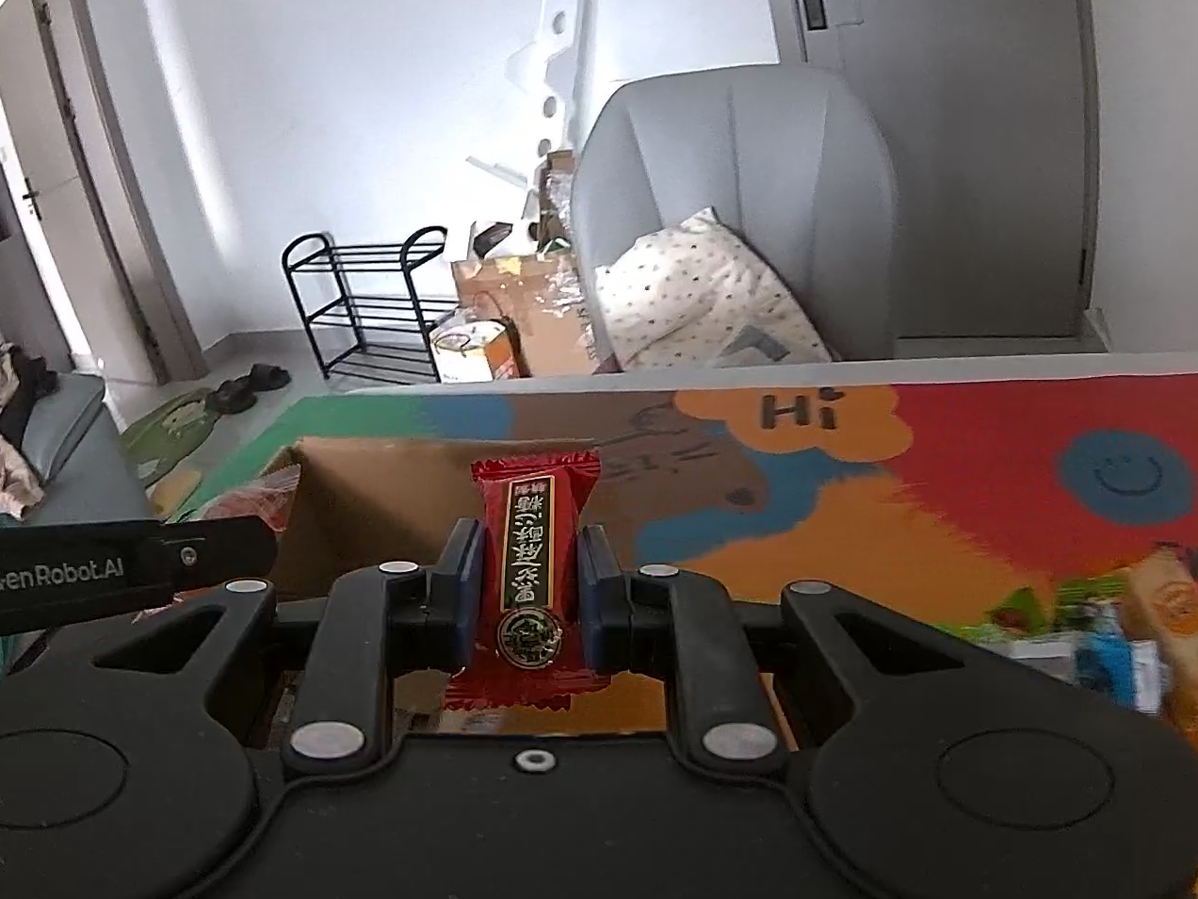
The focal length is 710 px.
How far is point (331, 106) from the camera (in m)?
2.17
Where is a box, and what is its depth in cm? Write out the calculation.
Location: (465, 349)
Edge pixels: (432, 355), (513, 345)
Size in pixels = √((513 - 432)² + (355 - 345)²) = 82 px
Physical size ≈ 22.6 cm
Distance = focal length × physical size / size in pixels = 710 × 22.6 / 82 = 195.7 cm
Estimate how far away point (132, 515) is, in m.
1.58
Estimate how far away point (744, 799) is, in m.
0.05
